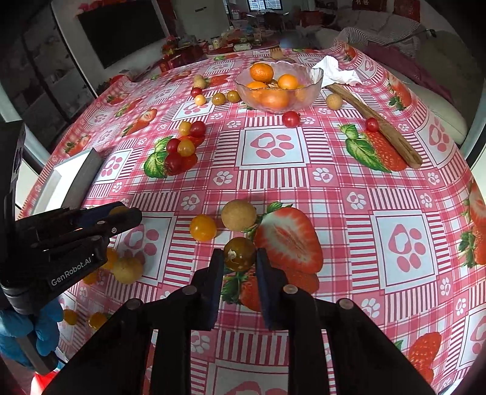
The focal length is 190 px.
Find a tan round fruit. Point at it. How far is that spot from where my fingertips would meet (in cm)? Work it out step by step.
Where the fingertips would meet: at (239, 259), depth ~ 12.9 cm
Tan round fruit: at (238, 214), depth ~ 13.9 cm
Ahead = object depth - fingertip depth = 13.9 - 12.9 = 1.0 cm
Right of the fingertips ~ -0.1 cm
Down from the fingertips ~ -3.1 cm
Total distance = sqrt(ahead**2 + right**2 + down**2) = sqrt(1.0**2 + (-0.1)**2 + (-3.1)**2) = 3.3 cm
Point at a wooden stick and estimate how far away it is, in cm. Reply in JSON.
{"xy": [363, 110], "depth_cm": 19.5}
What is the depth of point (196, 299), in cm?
7.1
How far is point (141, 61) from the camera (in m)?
1.976
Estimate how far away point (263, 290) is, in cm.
8.2
